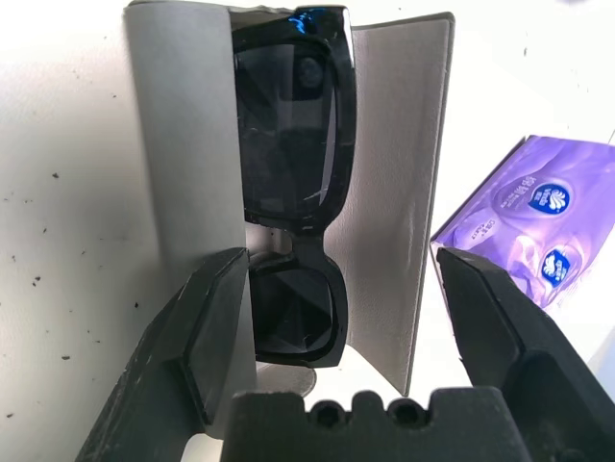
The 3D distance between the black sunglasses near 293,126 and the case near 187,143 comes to 0.034m.
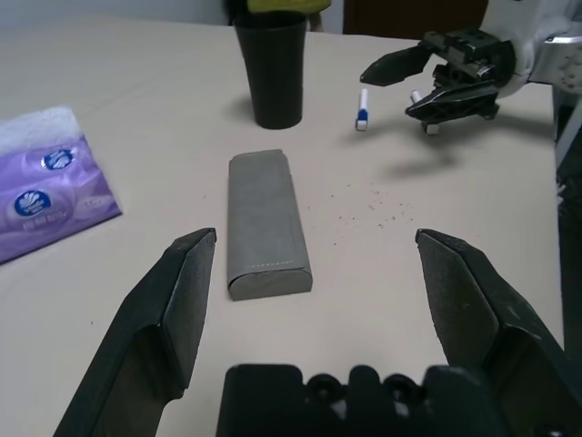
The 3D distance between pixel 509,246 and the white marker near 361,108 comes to 0.254m.
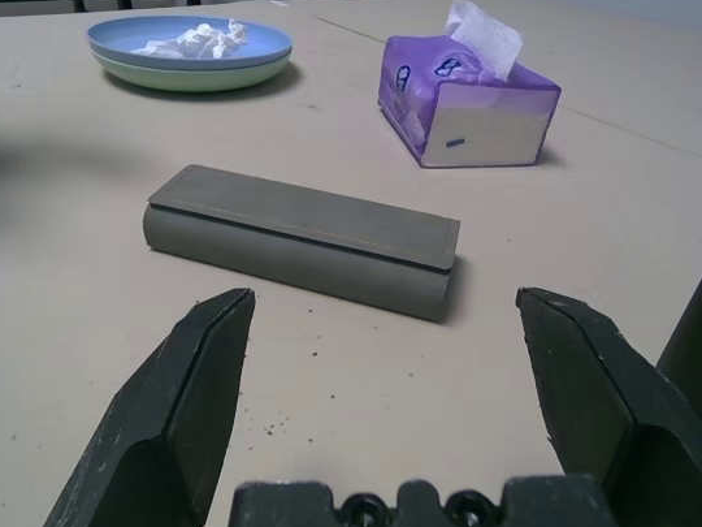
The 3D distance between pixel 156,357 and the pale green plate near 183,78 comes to 0.384m.
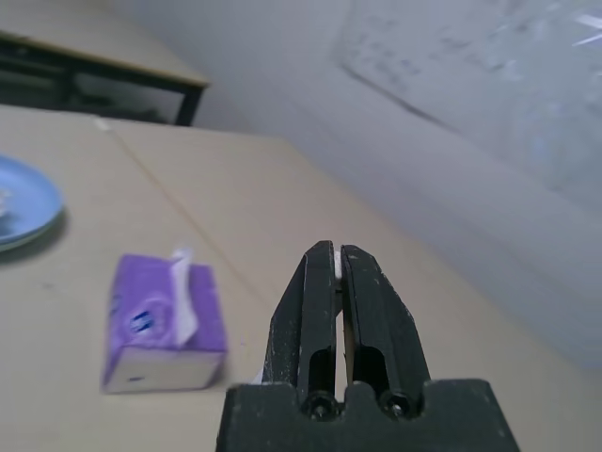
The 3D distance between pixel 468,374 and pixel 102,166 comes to 0.695m.
